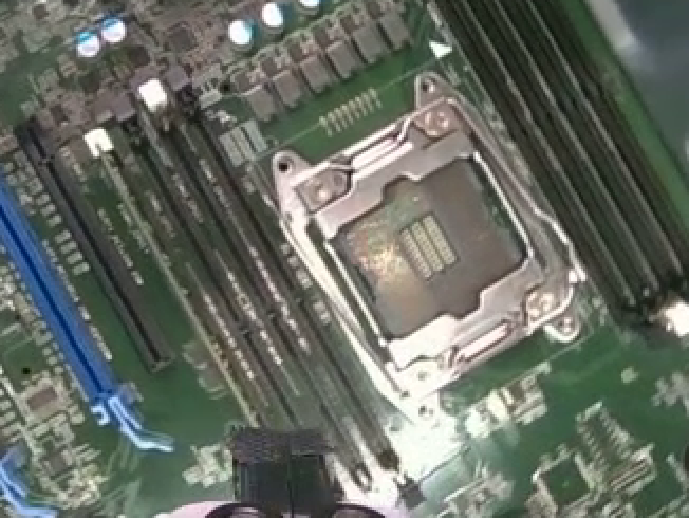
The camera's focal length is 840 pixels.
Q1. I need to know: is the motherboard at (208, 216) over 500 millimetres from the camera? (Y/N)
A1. N.

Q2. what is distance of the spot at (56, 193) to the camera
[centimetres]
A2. Approx. 25.5 centimetres.

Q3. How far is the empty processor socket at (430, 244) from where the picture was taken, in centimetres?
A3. Approx. 28.4 centimetres.

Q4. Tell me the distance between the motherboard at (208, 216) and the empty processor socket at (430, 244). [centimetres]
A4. Approx. 7.5 centimetres.

